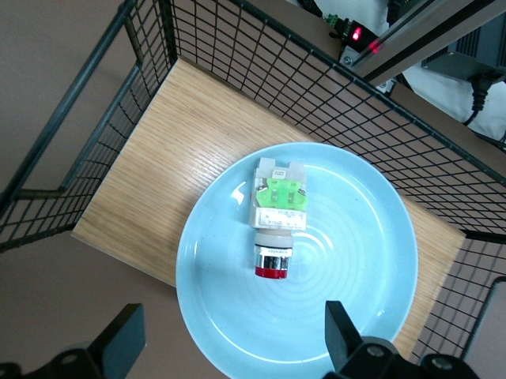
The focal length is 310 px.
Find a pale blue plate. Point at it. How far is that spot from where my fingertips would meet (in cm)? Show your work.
Where the fingertips would meet: at (236, 308), depth ≈ 16.4 cm
Pale blue plate: at (257, 327), depth ≈ 23.2 cm
Forward = object depth − fingertip depth = 23.2 − 16.4 = 6.8 cm
Right of the fingertips ≈ 1.2 cm
Down from the fingertips ≈ 4.0 cm
Distance = √(forward² + right² + down²) = √(6.8² + 1.2² + 4.0²) = 8.0 cm
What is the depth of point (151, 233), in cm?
22.0
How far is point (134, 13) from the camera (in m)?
0.142
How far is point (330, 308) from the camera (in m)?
0.138
